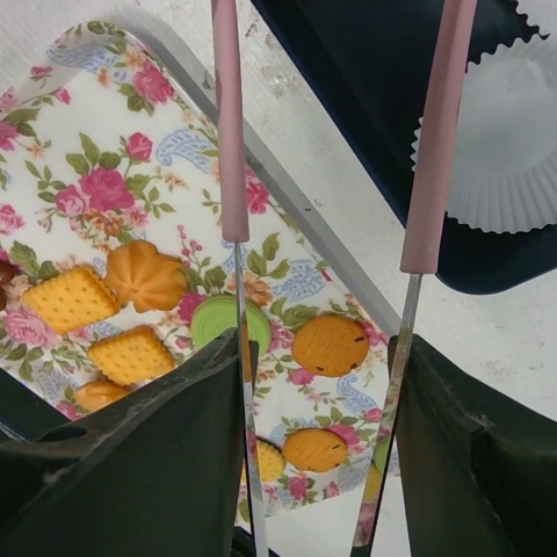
* **the green round at pixel (212, 319) depth estimate:** 272 mm.
* **required lateral move for the green round at pixel (212, 319):** Left.
